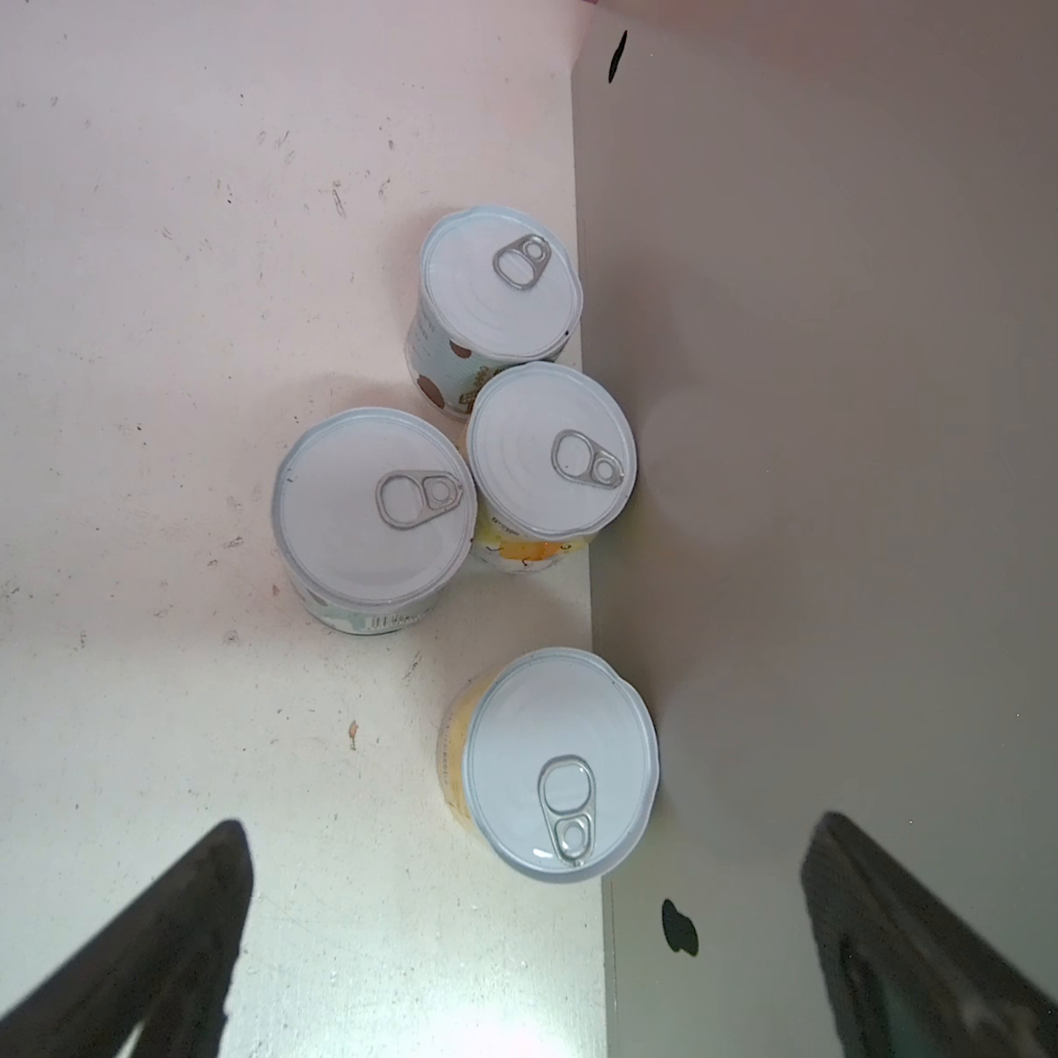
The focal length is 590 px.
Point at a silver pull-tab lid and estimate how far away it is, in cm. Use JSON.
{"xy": [440, 487], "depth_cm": 23.0}
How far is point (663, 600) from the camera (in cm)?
23.1
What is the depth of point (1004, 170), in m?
0.117
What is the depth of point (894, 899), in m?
0.074
